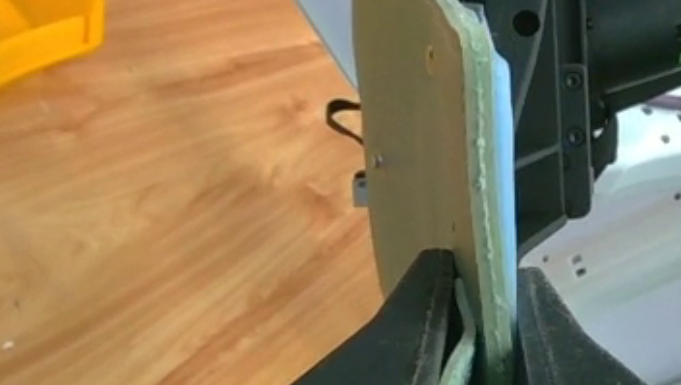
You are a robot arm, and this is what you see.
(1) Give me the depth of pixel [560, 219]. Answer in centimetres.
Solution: 25.7 centimetres
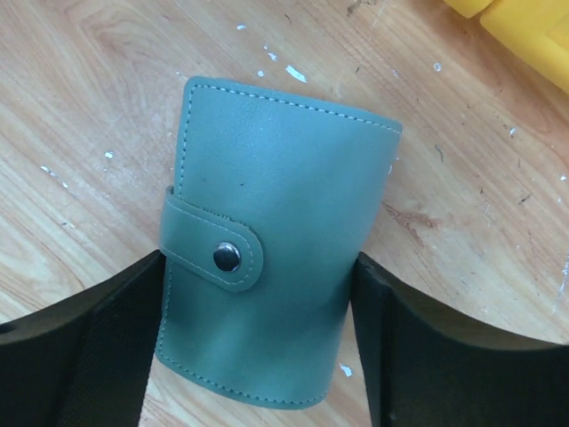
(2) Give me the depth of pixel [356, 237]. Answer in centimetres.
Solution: 12.8 centimetres
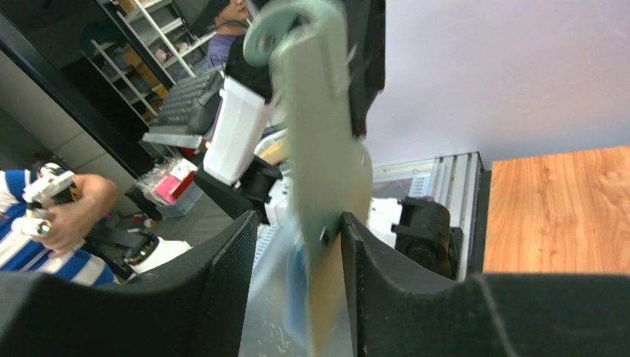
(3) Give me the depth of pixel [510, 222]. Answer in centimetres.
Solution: 51.4 centimetres
